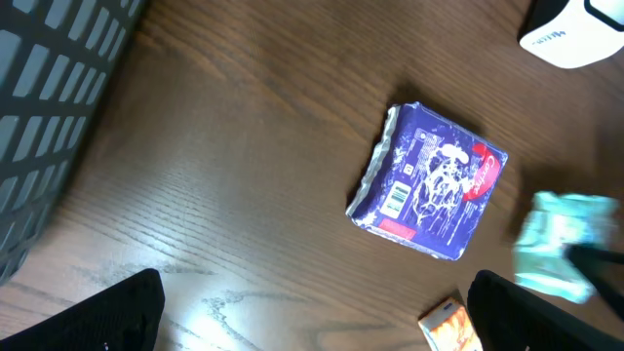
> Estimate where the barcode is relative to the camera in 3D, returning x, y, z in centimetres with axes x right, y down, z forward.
(7.6, 2.3, 29.6)
